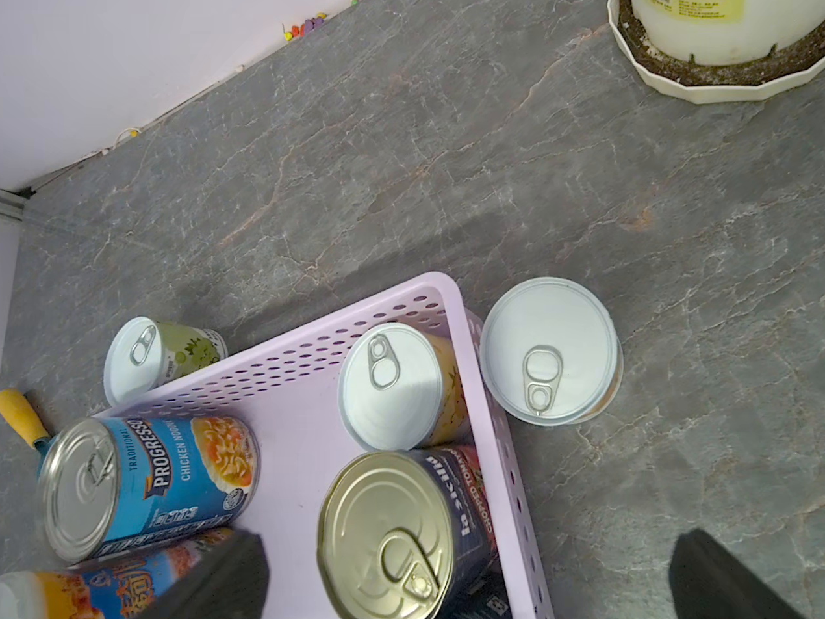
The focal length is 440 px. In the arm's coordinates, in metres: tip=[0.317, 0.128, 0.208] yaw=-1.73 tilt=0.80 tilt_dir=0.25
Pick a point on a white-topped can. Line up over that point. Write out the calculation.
White-topped can: at (548, 348)
Going straight down, the gripper lands at: (586, 480)
Gap right in the image ~ -0.008 m
Gap up in the image ~ 0.067 m
Image right, in the arm's axes = (cos(yaw), sin(yaw)) = (cos(-1.73), sin(-1.73)) = (-0.159, -0.987)
Image up, in the arm's axes = (-sin(yaw), cos(yaw)) = (0.987, -0.159)
Move = gap right * image right + gap up * image up = -0.008 * (-0.159, -0.987) + 0.067 * (0.987, -0.159) = (0.067, -0.003) m
New position = tip + move = (0.317, 0.128) + (0.067, -0.003) = (0.384, 0.125) m
Distance to move = sqrt(0.067**2 + (-0.003)**2) = 0.067 m
Lined up already (within 0.02 m)? 0.067 >= 0.02, so no
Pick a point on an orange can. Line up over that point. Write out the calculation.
Orange can: at (59, 614)
Going straight down, the gripper lands at: (586, 480)
Gap right in the image ~ -0.272 m
Gap up in the image ~ -0.068 m
Image right, in the arm's axes = (cos(yaw), sin(yaw)) = (cos(-1.73), sin(-1.73)) = (-0.159, -0.987)
Image up, in the arm's axes = (-sin(yaw), cos(yaw)) = (0.987, -0.159)
Move = gap right * image right + gap up * image up = -0.272 * (-0.159, -0.987) + (-0.068) * (0.987, -0.159) = (-0.024, 0.279) m
New position = tip + move = (0.317, 0.128) + (-0.024, 0.279) = (0.293, 0.407) m
Distance to move = sqrt((-0.024)**2 + 0.279**2) = 0.280 m
Lined up already (within 0.02 m)? 0.280 >= 0.02, so no
